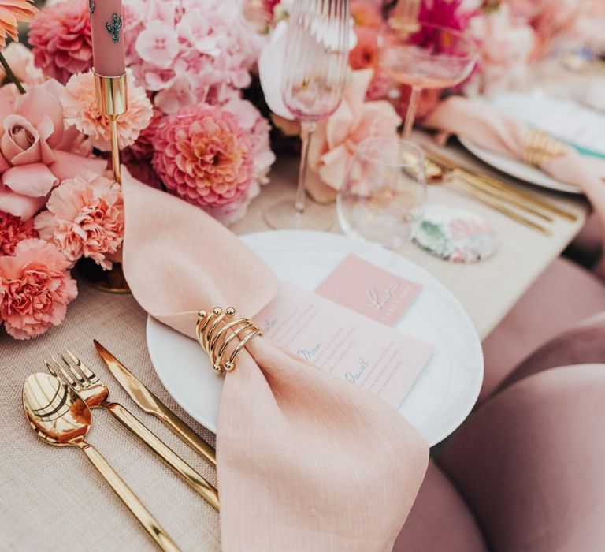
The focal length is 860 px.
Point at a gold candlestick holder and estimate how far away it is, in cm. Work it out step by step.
Location: (113, 110)
Opposite edges: (105, 290), (113, 77)
Span in the image = sqrt((113 - 105)**2 + (290 - 77)**2) = 213 px
Physical span ~ 15.7 cm
Depth = focal length * physical span / span in the image = 860 * 15.7 / 213 = 63.4 cm
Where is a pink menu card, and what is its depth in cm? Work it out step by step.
Location: (344, 342)
Opposite edges: (265, 307), (417, 375)
Span in the image = sqrt((417 - 265)**2 + (375 - 307)**2) = 167 px
Physical span ~ 13.3 cm
Depth = focal length * physical span / span in the image = 860 * 13.3 / 167 = 68.5 cm
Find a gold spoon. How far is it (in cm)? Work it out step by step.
Location: (72, 431)
Opposite edges: (27, 378), (174, 551)
Span in the image = sqrt((174 - 27)**2 + (551 - 378)**2) = 227 px
Physical span ~ 16.0 cm
Depth = focal length * physical span / span in the image = 860 * 16.0 / 227 = 60.6 cm
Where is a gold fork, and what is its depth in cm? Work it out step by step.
Location: (128, 419)
Opposite edges: (52, 357), (217, 501)
Span in the image = sqrt((217 - 52)**2 + (501 - 357)**2) = 219 px
Physical span ~ 15.9 cm
Depth = focal length * physical span / span in the image = 860 * 15.9 / 219 = 62.4 cm
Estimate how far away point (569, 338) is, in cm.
84.4
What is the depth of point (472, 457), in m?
0.818
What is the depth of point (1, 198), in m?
0.648
